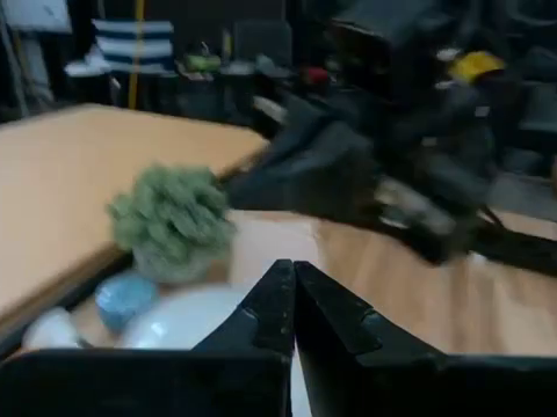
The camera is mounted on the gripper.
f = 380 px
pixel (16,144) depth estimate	34.8 inches
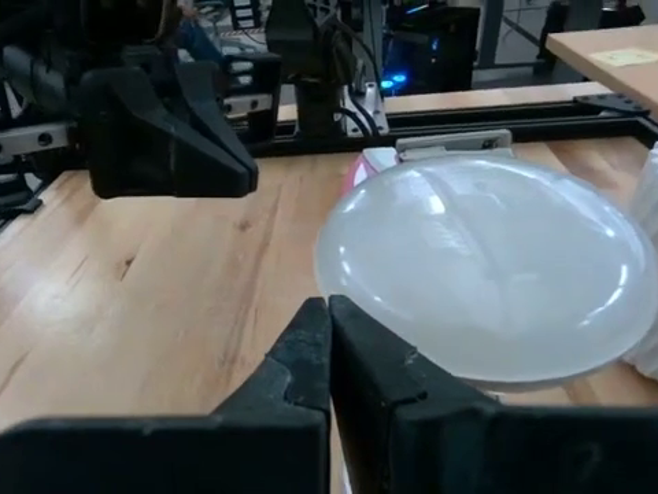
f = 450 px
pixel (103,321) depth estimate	13.6 inches
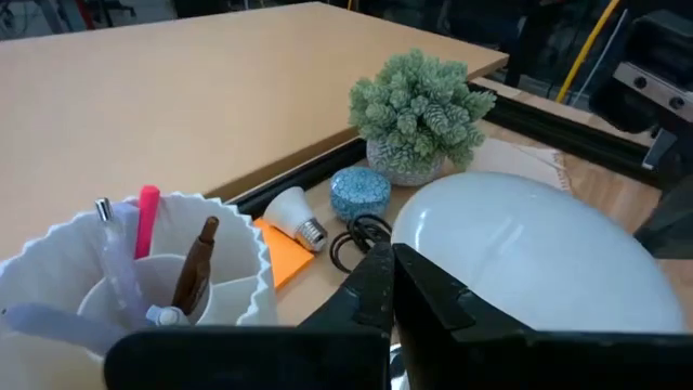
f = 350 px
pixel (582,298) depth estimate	4.8 inches
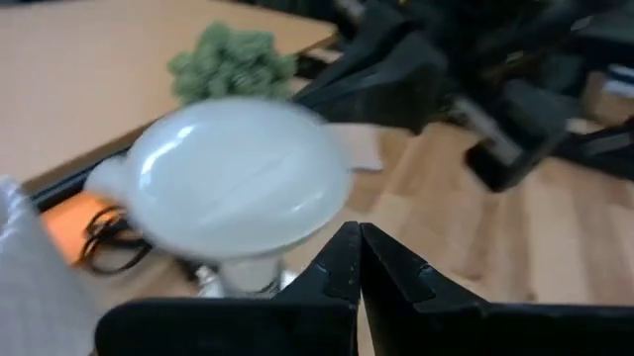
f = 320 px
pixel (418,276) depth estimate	2.6 inches
